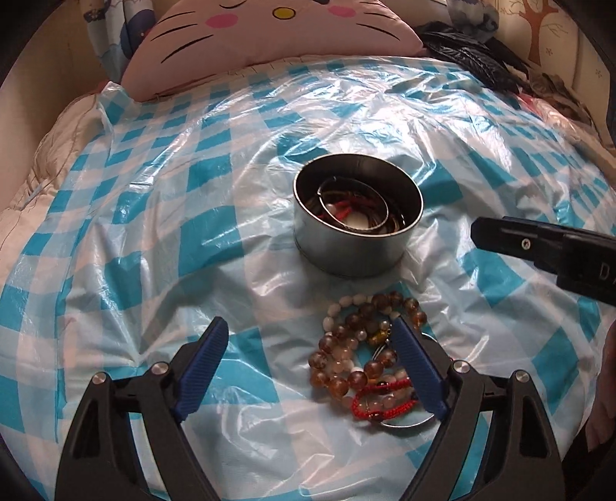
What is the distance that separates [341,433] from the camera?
0.333 feet

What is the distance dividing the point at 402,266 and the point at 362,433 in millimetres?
125

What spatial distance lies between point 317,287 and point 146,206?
0.216 m

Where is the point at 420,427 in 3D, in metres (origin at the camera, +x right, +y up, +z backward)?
(0.064, -0.098, -0.100)

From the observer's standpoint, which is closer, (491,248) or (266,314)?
(491,248)

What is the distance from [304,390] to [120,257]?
0.215m

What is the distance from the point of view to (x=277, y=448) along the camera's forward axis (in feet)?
0.292

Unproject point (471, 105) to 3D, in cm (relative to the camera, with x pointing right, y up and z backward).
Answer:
(33.2, 31.4, -32.2)

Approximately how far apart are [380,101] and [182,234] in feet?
1.203

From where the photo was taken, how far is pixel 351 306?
6.23 inches

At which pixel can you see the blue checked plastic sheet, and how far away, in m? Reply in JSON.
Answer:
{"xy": [161, 215], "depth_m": 0.208}

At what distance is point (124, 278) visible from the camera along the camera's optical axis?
0.176m

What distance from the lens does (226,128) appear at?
0.328m

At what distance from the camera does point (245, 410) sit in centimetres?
10.3

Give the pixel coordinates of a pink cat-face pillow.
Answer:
(269, 34)

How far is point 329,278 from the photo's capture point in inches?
6.79

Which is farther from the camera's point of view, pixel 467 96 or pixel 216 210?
pixel 467 96

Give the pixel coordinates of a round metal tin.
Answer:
(355,227)

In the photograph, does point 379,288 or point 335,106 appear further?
point 335,106

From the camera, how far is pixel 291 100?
38.6cm
